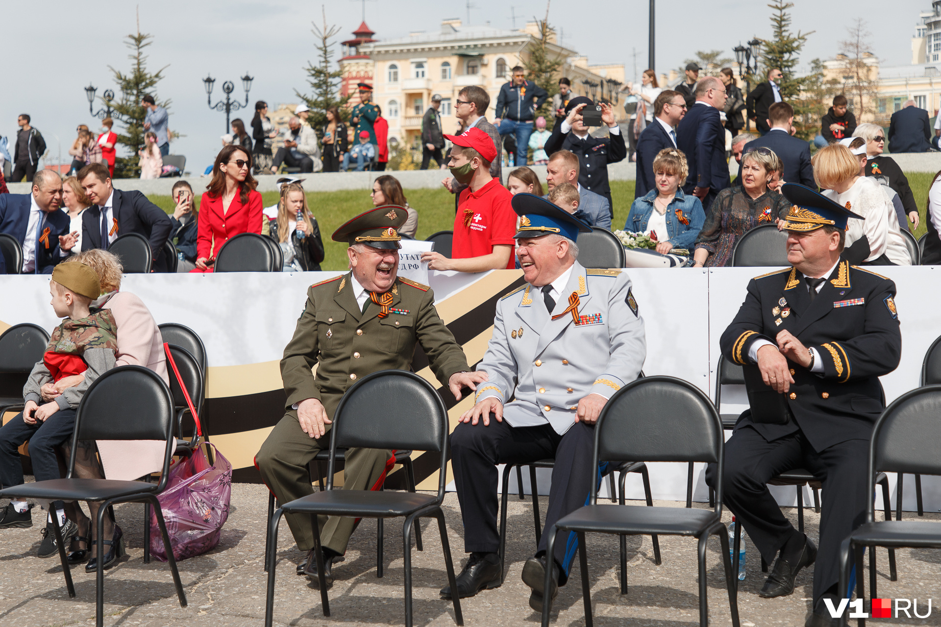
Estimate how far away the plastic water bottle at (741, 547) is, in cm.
435.5
